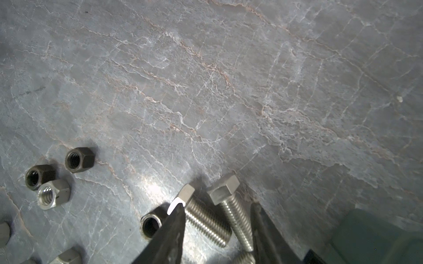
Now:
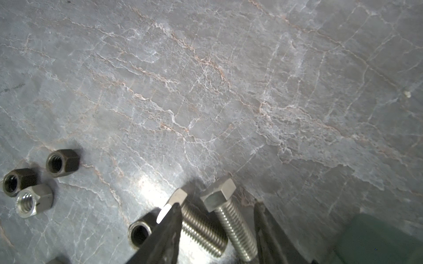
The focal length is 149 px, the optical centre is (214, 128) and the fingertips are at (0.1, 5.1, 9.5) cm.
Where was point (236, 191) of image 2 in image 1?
[239, 187]
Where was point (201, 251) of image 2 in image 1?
[206, 242]
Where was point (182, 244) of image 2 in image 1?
[189, 237]
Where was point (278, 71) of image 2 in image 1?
[279, 77]
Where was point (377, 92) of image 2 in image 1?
[371, 97]
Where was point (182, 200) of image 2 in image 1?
[190, 195]
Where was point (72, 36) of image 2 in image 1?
[89, 43]
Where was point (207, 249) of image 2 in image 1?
[212, 240]
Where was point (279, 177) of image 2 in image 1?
[280, 175]
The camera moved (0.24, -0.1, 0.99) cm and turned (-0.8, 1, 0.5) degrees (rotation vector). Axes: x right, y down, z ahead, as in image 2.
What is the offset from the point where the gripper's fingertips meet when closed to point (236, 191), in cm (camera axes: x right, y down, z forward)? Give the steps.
In image 1: (239, 187)
Lens distortion: small
Without the rotation = (239, 187) rotated by (0.8, -1, -0.5) degrees = (237, 184)
Disparity in y = 184 - 191 = -7 px, too small to triangulate
Depth by eye: about 11.2 cm
Right of the camera: about 1.6 cm
Down from the camera: about 4.4 cm
From the fingertips = (right, down, depth) - fingertips = (1.6, 4.4, 11.2) - (0.1, 5.1, 9.5) = (1.5, -0.7, 1.7) cm
Would closing now pinch that exact spot? no
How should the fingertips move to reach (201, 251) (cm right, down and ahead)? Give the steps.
In image 1: (206, 242)
Lens distortion: small
Without the rotation = (206, 242) rotated by (0.8, -1, -0.5) degrees = (204, 239)
Disparity in y = 239 - 251 = -12 px
Pixels from centre = 239 - 128 = 111 px
Depth = (focal length * move down - pixels from centre * move ahead) / disparity = (149 * (-0.1) - 111 * 0.99) / (-12) = (-14.9 - 109.89) / (-12) = -124.79 / (-12) = 10.4 cm
Right of the camera: about -0.9 cm
Down from the camera: about 8.1 cm
From the fingertips = (right, down, depth) - fingertips = (-0.9, 8.1, 10.4) - (0.1, 5.1, 9.5) = (-1.0, 3.0, 0.9) cm
Would closing now pinch that exact spot? no
